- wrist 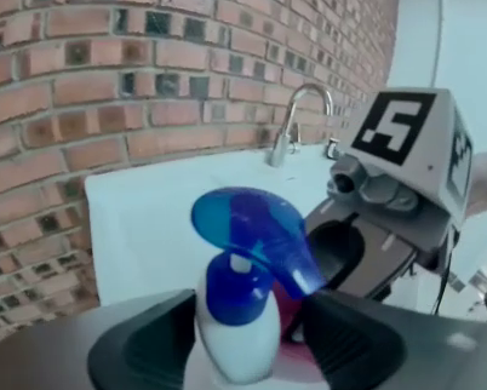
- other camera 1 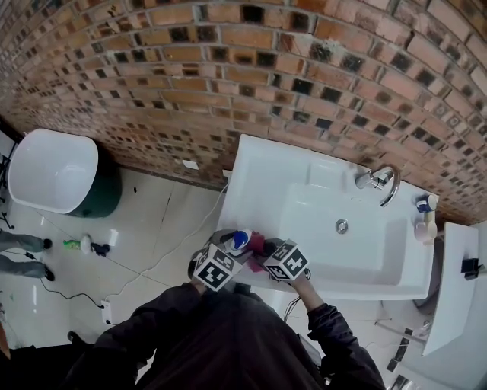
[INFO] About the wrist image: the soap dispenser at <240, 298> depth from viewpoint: 67 mm
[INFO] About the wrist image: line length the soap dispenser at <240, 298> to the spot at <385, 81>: 1881 mm
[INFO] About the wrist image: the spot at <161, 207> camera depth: 313 mm
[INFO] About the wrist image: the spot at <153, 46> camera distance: 276 mm
